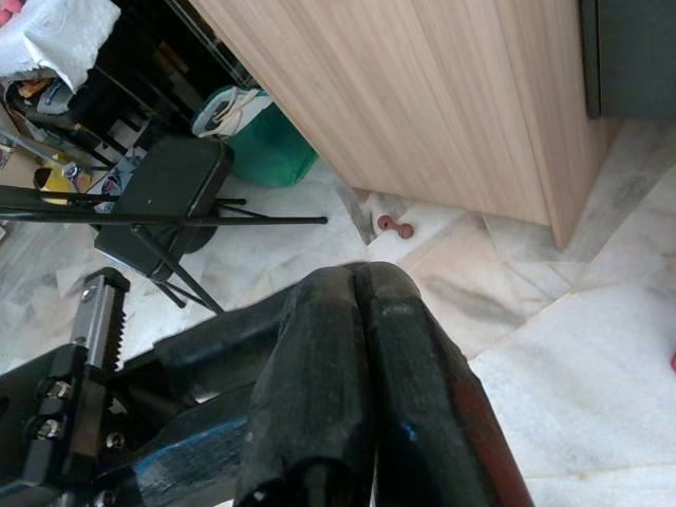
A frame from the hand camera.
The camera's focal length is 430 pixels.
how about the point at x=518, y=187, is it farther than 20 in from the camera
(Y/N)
Y

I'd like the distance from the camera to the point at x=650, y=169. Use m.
Approx. 0.873 m

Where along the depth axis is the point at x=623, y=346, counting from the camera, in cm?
Approx. 75.4 cm

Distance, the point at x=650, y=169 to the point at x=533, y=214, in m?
Approx. 0.295 m

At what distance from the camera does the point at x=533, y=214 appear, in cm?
Approx. 81.8 cm

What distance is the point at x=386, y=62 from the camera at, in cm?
Approx. 63.7 cm

